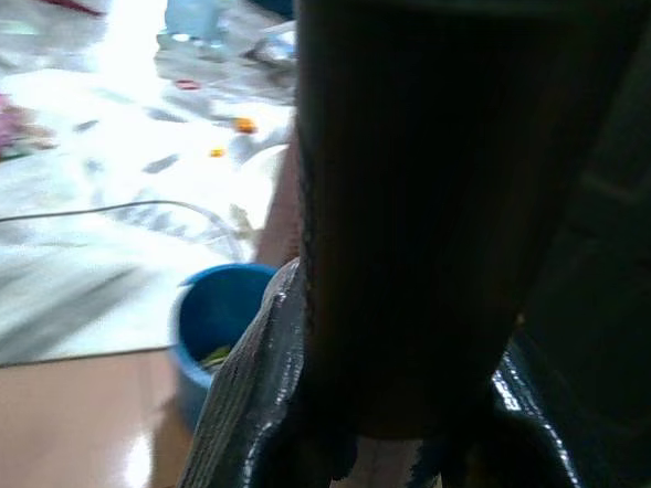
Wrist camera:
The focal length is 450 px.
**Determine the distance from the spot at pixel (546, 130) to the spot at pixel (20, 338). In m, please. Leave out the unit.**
1.041

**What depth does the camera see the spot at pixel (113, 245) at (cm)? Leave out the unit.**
110.4

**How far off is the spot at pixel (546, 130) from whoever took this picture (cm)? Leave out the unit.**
5.4

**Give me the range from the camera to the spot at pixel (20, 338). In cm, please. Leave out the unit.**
87.3

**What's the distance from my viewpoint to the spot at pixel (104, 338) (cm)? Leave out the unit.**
91.9

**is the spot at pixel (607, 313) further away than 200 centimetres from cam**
No.

